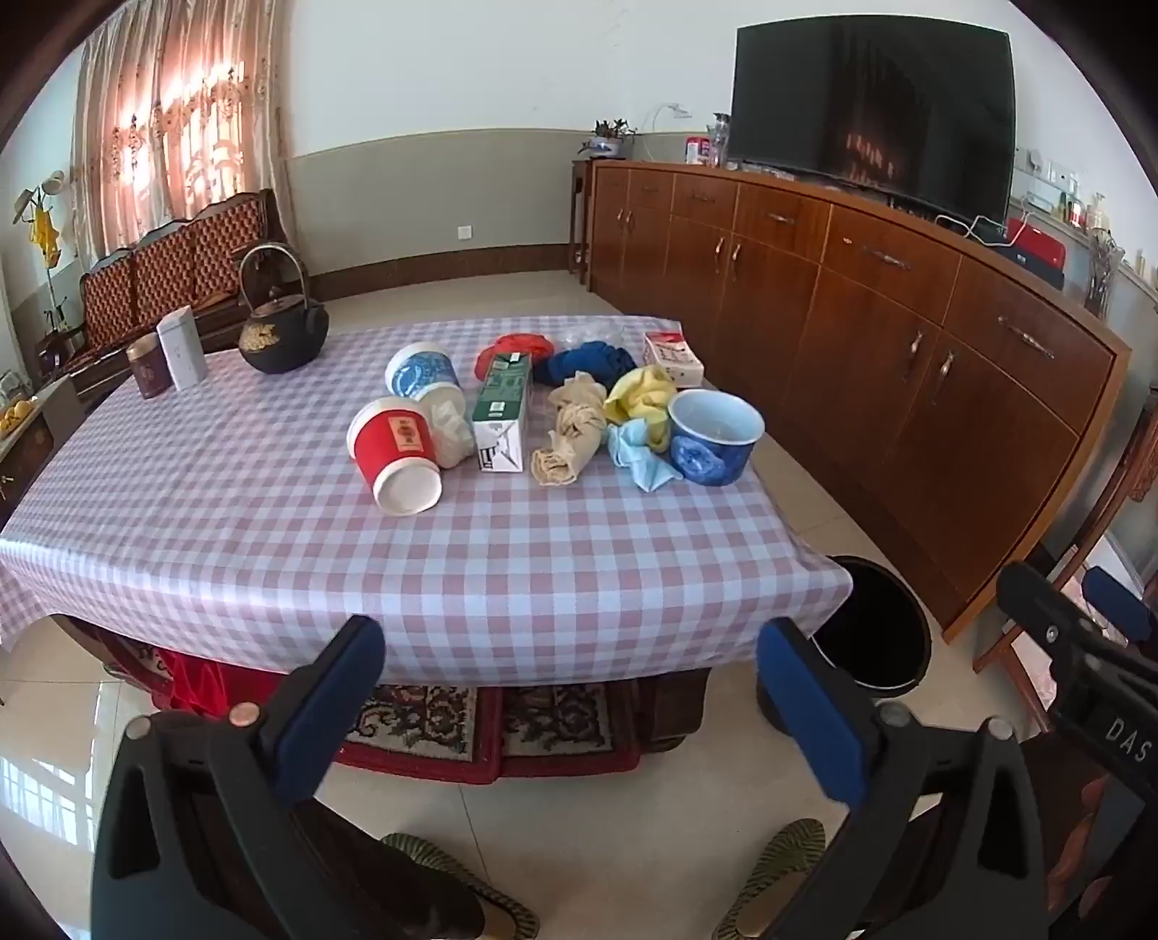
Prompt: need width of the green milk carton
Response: The green milk carton has a width of 42 mm.

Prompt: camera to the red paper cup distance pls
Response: The distance from the camera to the red paper cup is 314 mm.

